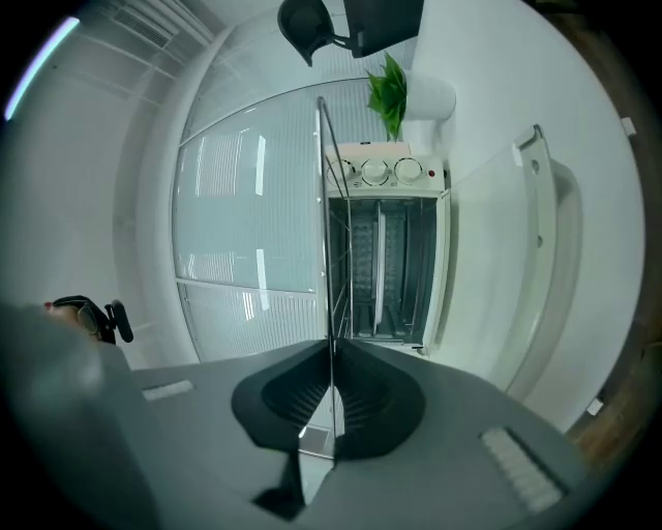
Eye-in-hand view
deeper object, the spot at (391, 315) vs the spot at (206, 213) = spot at (206, 213)
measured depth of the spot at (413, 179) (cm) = 23.2
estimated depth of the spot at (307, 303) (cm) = 69.1
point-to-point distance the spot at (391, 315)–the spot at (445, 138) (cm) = 47.3
